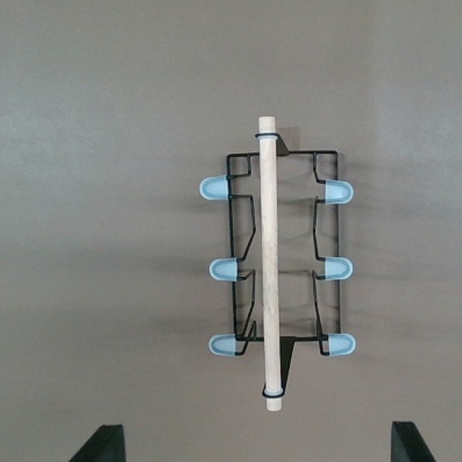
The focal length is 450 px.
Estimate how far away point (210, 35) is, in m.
0.52
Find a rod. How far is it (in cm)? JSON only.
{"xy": [268, 130], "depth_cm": 35.9}
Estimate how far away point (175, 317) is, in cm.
56.8
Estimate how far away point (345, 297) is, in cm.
55.1
